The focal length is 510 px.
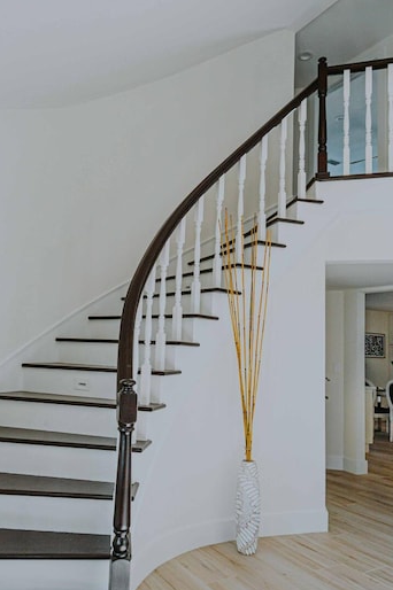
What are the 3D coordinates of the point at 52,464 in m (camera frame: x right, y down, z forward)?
(-0.72, 0.84, 2.48)

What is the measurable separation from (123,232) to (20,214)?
1016 mm

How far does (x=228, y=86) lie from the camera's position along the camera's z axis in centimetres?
472

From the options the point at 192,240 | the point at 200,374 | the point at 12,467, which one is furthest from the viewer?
the point at 192,240

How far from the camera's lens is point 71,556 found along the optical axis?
200 cm

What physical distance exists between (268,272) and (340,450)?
2679 millimetres

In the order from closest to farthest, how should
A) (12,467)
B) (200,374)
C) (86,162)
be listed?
(12,467) < (200,374) < (86,162)

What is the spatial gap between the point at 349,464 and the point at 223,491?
2427 mm

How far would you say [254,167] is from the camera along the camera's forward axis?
481cm

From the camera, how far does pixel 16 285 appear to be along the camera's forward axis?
3.23 m

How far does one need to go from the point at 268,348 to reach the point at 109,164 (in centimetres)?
186

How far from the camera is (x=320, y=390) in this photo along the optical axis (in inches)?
139

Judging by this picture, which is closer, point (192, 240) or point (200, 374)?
point (200, 374)

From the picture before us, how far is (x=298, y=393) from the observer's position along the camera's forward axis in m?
3.47

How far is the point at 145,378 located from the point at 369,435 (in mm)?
4706

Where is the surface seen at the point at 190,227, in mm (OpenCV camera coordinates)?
(-64, -571, 4383)

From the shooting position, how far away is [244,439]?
3292 millimetres

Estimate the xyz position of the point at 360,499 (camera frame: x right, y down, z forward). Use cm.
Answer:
(132, 167, 423)

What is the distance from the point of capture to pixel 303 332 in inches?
139

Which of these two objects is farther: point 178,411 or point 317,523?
point 317,523

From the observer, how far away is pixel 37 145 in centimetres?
333

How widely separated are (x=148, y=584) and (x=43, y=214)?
2338 mm

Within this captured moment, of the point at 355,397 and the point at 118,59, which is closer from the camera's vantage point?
the point at 118,59
